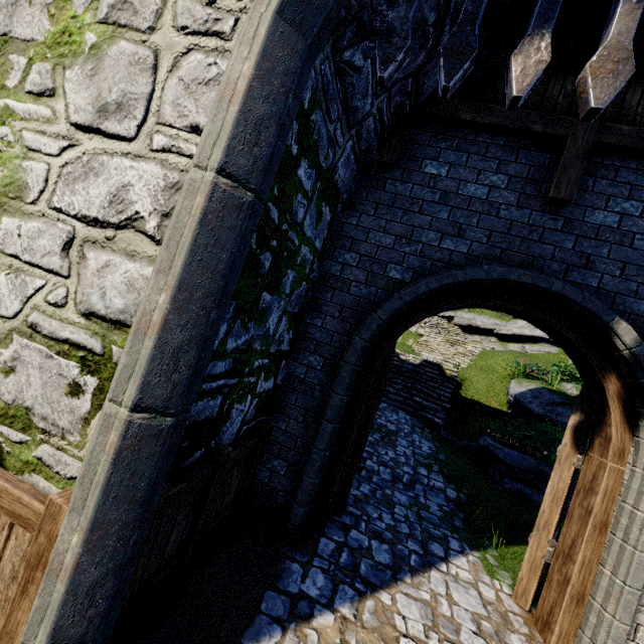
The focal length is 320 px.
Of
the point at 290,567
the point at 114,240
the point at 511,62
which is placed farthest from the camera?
the point at 290,567

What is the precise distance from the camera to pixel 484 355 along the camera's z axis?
17.5m

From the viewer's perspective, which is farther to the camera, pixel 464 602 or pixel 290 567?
pixel 464 602

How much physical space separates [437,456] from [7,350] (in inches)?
350

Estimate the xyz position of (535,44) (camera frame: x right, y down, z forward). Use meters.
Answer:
(1.50, -1.95, 2.26)

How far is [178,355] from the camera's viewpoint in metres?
1.78

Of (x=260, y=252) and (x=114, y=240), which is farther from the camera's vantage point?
(x=260, y=252)

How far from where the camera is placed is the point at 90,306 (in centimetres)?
210

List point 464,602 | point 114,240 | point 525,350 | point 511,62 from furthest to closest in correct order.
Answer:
1. point 525,350
2. point 464,602
3. point 511,62
4. point 114,240

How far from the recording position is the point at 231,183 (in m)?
1.78

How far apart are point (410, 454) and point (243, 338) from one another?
6.86 metres

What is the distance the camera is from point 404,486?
670 cm

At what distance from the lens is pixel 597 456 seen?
3793mm

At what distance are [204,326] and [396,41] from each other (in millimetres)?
2599

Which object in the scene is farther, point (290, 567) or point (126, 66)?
point (290, 567)

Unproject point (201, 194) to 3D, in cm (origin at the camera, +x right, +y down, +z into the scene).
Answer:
(-65, -69, 174)

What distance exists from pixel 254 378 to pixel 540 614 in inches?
174

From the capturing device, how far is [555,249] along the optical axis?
386cm

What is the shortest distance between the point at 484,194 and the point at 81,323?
4457 millimetres

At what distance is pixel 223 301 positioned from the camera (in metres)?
1.93

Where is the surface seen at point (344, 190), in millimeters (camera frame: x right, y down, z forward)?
(291, -1687, 4137)

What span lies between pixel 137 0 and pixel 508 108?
277 centimetres

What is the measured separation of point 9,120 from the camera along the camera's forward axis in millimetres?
2418
